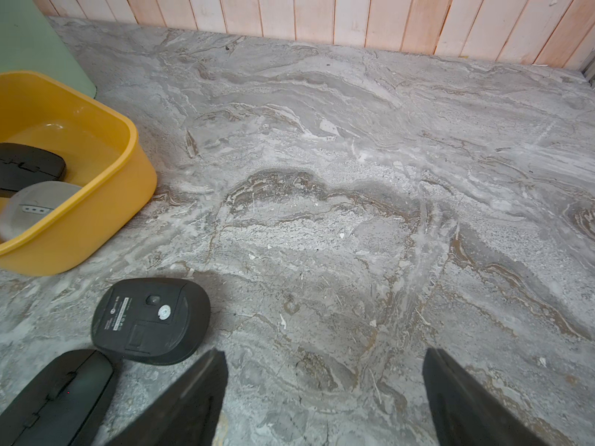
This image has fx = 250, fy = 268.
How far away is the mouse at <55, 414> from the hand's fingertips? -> About 21.3 centimetres
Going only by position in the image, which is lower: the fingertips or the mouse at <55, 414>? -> The mouse at <55, 414>
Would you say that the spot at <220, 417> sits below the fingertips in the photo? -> Yes
